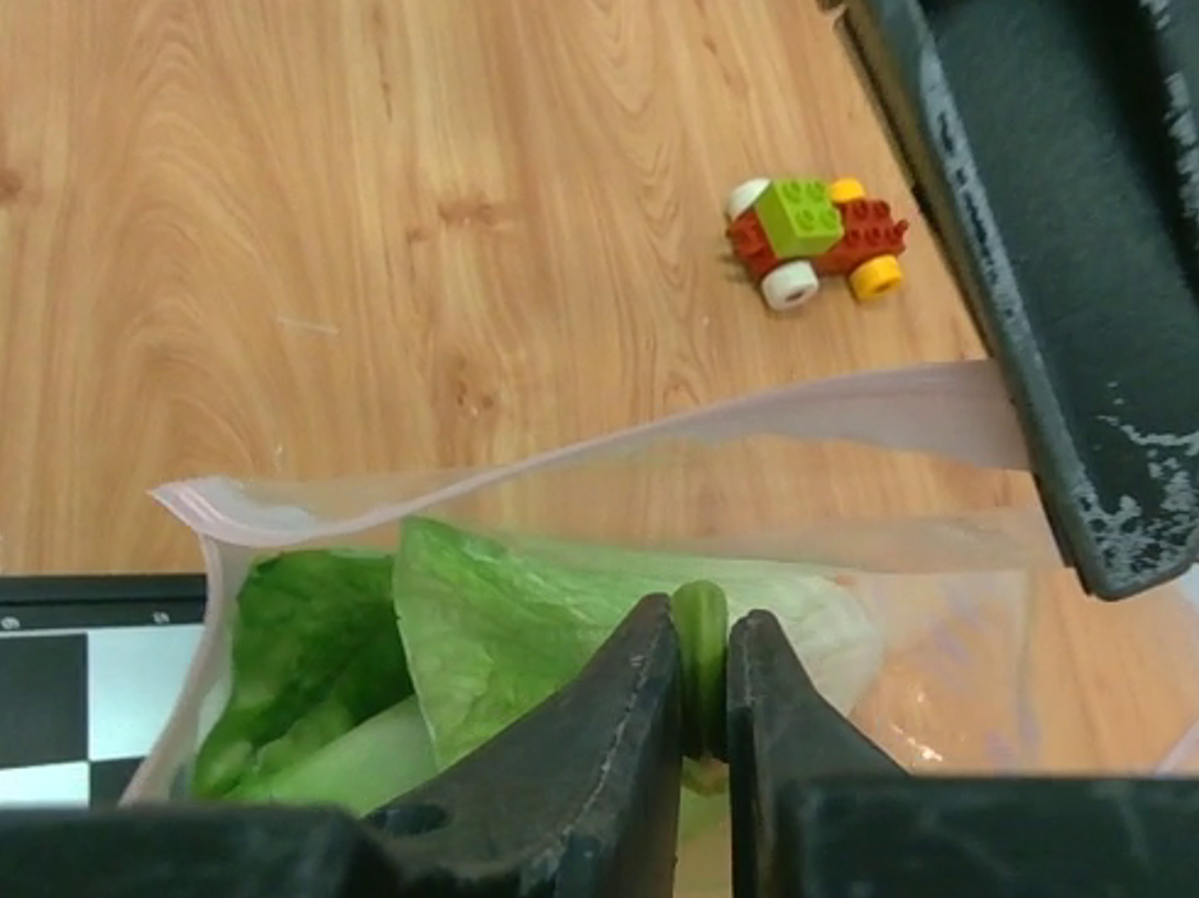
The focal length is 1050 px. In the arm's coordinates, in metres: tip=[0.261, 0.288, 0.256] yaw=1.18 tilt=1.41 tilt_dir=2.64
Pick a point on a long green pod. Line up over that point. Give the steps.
Long green pod: pixel (701, 622)
Going straight down, the gripper lands at: (297, 867)
Offset right in the image ~ -0.005 m (measured parallel to the ground, though from here the point appears right of the landing spot)
Offset up in the image ~ -0.002 m
Image right, in the arm's axes = (cos(yaw), sin(yaw)) = (cos(1.18), sin(1.18)) = (0.381, 0.925)
Image up, in the arm's axes = (-sin(yaw), cos(yaw)) = (-0.925, 0.381)
Move = offset right * image right + offset up * image up = -0.005 * (0.381, 0.925) + (-0.002) * (-0.925, 0.381) = (0.000, -0.005) m
Goal = tip + move = (0.261, 0.288) + (0.000, -0.005) = (0.261, 0.283) m
Length of the move = sqrt(0.000**2 + (-0.005)**2) = 0.005 m
Lined up before the move (within 0.02 m)? 0.005 < 0.02, so yes
